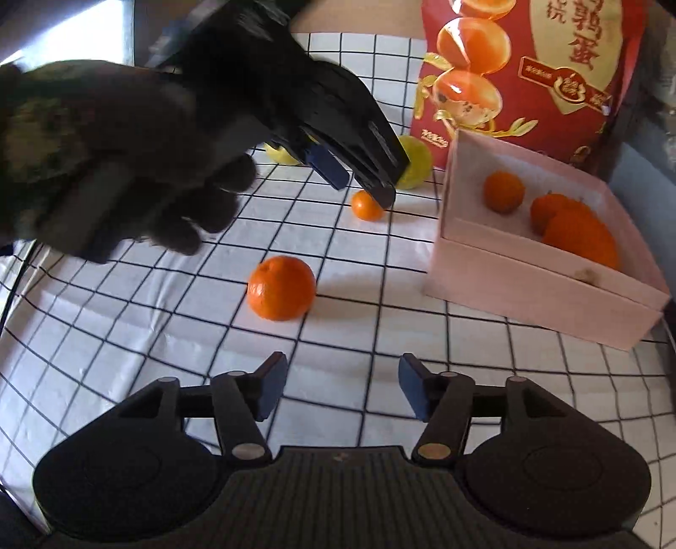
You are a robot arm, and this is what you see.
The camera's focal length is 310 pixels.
Of the point at (x=320, y=328) and the point at (x=343, y=395), which is a longer way from the camera? the point at (x=320, y=328)
Need to know the nearer one: the pink box at (x=537, y=291) or the point at (x=182, y=295). the pink box at (x=537, y=291)
Estimate how far from the lens the point at (x=531, y=184) is. Give it in centimetres. 29.7 cm
What's the range from the camera to the larger orange at (x=282, y=289) in centimetres? 18.3 cm
farther from camera: the point at (x=443, y=74) or the point at (x=353, y=352)? the point at (x=443, y=74)
